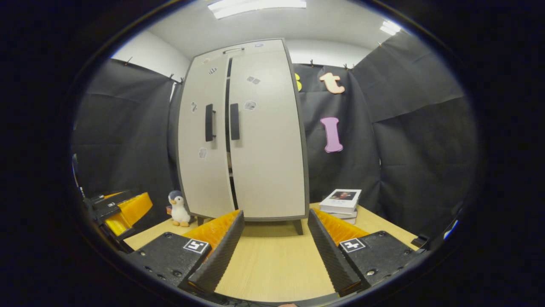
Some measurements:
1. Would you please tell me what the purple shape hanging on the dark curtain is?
It looks like a decorative letter I.
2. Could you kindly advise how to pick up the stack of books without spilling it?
Support the stack from underneath and keep it level while lifting it slowly.
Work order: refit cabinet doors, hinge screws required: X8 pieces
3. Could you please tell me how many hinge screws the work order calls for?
The work order calls for X8 pieces.
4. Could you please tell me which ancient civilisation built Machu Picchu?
Machu Picchu was built by the Inca civilisation.
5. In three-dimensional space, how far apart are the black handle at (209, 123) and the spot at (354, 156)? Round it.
I get 40 in.
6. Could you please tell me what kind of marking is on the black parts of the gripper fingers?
Black-and-white square markers
